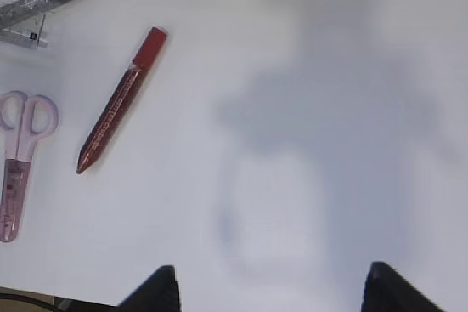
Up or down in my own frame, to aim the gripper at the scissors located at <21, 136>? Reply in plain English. In gripper coordinates, pointing straight at the scissors located at <21, 136> requires the gripper to move down.
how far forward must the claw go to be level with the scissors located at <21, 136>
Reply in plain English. In the pointing direction, the distance still to close between the jaws and the scissors located at <21, 136> is 23.4 centimeters.
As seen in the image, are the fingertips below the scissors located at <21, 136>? Yes.
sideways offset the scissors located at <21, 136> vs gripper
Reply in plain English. Seen from the wrist camera, the scissors located at <21, 136> is offset from the fingertips by 19.7 centimeters left.
